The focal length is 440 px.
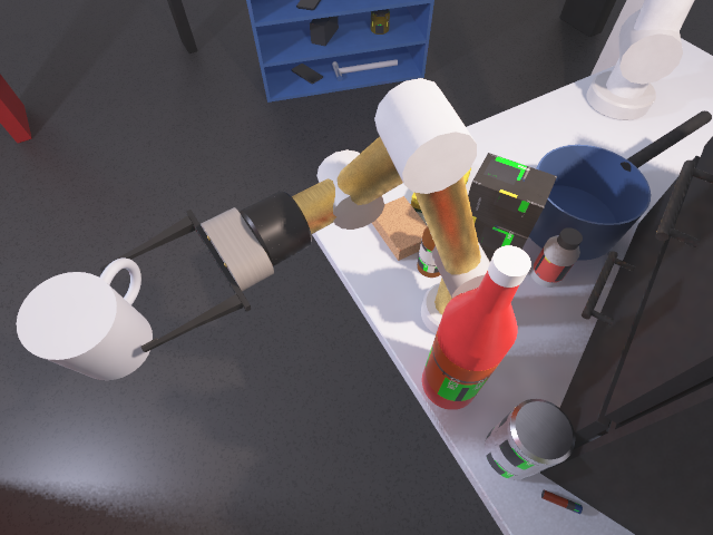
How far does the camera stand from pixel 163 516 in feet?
3.469

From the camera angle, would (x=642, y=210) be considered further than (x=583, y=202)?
No

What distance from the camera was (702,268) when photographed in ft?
1.212

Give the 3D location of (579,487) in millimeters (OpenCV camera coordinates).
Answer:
(256, 252, 501)

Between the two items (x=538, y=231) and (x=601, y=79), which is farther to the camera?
(x=601, y=79)

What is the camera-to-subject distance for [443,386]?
0.524 meters

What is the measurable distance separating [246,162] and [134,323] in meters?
1.413

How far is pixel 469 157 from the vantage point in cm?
33.4

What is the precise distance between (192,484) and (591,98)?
128.5 cm

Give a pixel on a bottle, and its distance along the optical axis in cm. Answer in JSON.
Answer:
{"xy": [557, 258], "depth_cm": 62.8}

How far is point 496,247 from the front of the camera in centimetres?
66.0

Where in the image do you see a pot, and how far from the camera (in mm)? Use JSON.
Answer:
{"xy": [601, 191], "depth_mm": 767}

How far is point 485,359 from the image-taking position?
0.431 meters

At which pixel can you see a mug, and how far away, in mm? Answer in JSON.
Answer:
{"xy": [86, 322], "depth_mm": 355}

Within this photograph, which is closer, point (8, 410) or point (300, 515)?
point (300, 515)

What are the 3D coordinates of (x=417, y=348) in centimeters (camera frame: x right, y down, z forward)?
(8.8, 11.7, 63.3)

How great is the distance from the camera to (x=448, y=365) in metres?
0.475

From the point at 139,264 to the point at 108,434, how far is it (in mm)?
543

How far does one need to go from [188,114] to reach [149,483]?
4.740 ft

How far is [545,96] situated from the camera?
3.099ft
